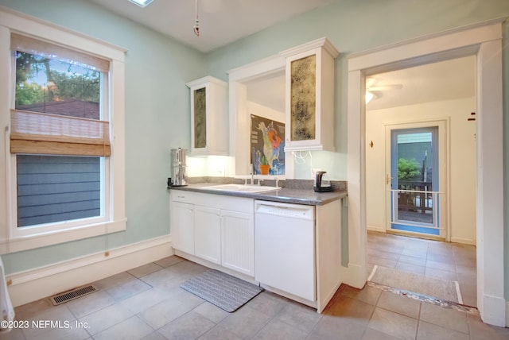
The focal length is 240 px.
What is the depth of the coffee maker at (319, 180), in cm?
234.8
